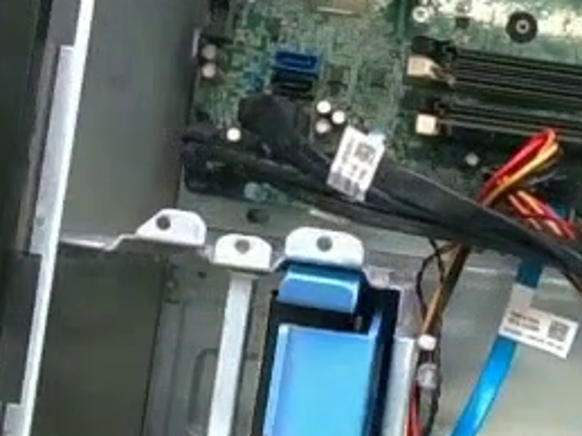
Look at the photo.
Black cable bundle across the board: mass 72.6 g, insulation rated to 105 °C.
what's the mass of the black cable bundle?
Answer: The black cable bundle's mass is 72.6 g.
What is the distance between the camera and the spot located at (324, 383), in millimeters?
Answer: It's about 198 millimeters away.
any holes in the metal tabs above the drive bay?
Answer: Yes, there are holes.
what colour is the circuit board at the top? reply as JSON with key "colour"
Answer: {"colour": "green"}
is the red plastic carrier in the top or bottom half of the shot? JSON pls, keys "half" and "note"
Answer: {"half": "bottom", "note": "the carrier is blue, not red"}
